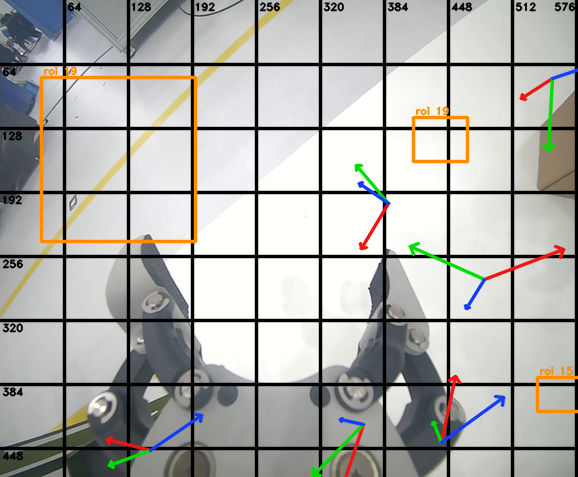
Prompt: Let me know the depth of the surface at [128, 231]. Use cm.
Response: 134.5

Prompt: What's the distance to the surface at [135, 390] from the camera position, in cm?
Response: 7.5

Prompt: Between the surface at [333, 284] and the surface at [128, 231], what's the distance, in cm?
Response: 149.0

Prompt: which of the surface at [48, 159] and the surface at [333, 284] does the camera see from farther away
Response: surface at [48, 159]

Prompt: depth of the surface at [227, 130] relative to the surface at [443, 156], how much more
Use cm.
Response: 100.7

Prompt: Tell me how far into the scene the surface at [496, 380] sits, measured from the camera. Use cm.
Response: 18.2

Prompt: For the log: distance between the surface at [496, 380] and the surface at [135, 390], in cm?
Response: 29.0

